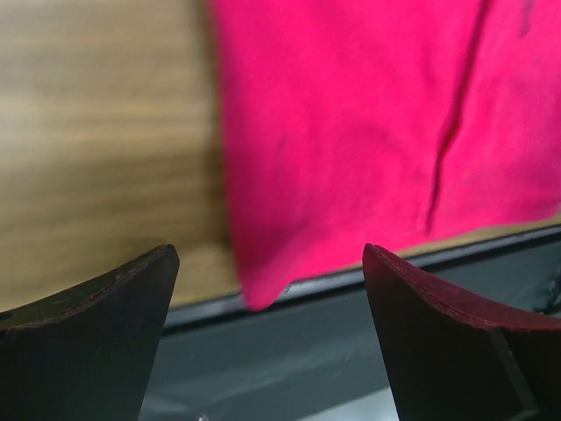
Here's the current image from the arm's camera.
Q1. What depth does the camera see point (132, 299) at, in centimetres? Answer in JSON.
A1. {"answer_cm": 11.0}

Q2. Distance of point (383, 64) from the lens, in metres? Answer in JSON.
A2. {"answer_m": 0.141}

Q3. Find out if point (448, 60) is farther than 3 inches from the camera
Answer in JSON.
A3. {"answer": true}

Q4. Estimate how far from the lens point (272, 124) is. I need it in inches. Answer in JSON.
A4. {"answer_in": 5.3}

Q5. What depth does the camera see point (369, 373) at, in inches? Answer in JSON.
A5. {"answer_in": 10.8}

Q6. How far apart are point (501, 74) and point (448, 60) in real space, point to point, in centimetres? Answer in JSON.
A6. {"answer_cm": 3.6}

